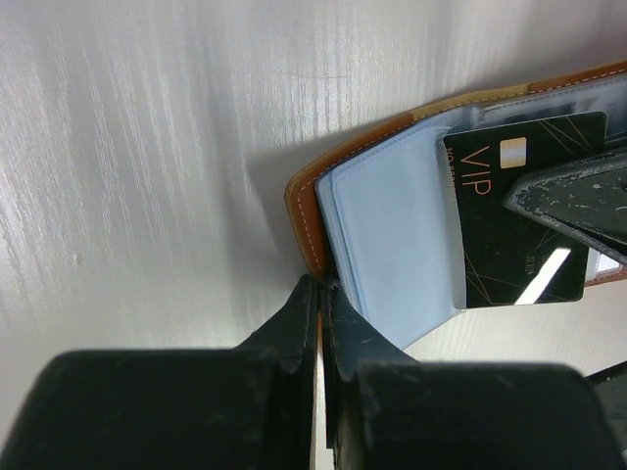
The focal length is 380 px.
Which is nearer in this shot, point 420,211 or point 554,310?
point 420,211

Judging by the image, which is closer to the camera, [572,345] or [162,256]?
[162,256]

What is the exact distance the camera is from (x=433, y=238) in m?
0.150

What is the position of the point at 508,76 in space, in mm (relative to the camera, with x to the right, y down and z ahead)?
(72, -60, 144)

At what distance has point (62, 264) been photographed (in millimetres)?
113

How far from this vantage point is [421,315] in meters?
0.160

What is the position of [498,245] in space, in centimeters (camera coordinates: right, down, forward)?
(7.1, 0.4, 15.0)

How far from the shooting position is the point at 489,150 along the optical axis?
135mm

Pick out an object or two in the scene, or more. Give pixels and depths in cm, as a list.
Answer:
- holder (392, 225): 13.9 cm
- dark credit card (519, 225): 14.5 cm

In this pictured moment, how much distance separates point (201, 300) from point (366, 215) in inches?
2.57

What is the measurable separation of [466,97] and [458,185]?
32mm

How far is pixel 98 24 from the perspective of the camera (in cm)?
9.3

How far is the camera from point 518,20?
13.5 cm

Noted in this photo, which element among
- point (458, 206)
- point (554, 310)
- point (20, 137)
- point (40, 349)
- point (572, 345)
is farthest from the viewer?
point (572, 345)

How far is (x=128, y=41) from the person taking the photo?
3.80 inches

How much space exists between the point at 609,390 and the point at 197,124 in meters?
0.359

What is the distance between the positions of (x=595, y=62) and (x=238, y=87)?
14.8 cm

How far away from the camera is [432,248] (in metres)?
0.151
